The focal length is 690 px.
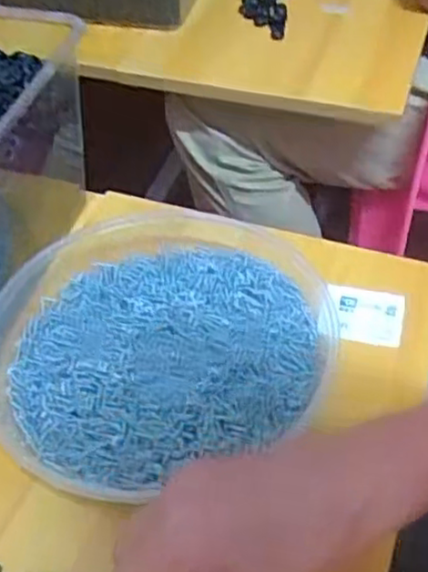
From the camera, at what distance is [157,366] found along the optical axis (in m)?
0.451

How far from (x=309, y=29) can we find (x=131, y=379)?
1.672 feet

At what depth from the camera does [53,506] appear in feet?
1.327

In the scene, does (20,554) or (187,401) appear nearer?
(20,554)

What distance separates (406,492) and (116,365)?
21.5 centimetres

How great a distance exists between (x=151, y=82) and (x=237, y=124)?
0.100 meters

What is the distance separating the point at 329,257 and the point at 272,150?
306mm

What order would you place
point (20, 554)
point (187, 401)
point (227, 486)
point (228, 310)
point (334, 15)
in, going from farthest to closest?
point (334, 15)
point (228, 310)
point (187, 401)
point (20, 554)
point (227, 486)

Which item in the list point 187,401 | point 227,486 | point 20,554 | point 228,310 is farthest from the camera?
point 228,310

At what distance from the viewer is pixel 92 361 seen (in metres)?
0.454

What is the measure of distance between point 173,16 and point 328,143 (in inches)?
8.88

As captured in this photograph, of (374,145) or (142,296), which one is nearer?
(142,296)

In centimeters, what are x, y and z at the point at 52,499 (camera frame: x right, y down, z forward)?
(-9.4, 12.5, 40.6)

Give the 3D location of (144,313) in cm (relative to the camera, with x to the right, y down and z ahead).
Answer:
(-4.8, 2.0, 48.7)

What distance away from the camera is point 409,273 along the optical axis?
0.525 m

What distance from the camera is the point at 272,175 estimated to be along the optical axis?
831 millimetres

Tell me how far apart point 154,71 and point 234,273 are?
0.321 metres

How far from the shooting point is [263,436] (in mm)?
418

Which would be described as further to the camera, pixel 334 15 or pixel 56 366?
pixel 334 15

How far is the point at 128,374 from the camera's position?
448 millimetres

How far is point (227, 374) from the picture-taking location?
446 mm

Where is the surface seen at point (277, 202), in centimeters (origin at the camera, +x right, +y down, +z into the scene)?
(7.8, -10.0, 84.9)

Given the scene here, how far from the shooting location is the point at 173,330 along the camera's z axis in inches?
18.50
